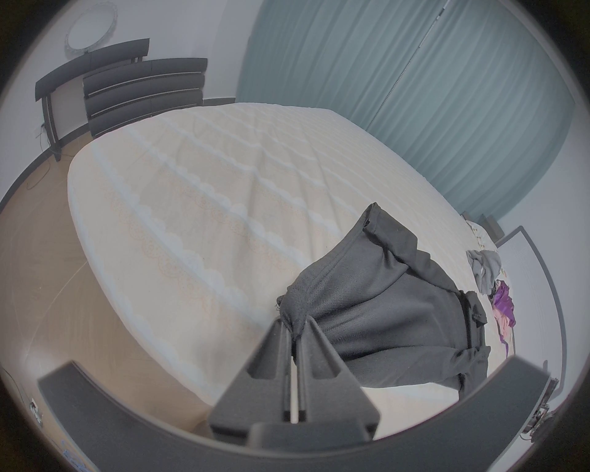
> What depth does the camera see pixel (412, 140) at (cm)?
106.6 cm from the camera.
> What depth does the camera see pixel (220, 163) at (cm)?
22.0 cm from the camera.
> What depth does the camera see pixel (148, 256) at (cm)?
11.7 cm from the camera.
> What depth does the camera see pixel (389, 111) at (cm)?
101.9 cm from the camera.
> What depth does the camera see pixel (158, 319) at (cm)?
9.7 cm from the camera.
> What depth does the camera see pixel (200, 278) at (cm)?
12.8 cm from the camera.
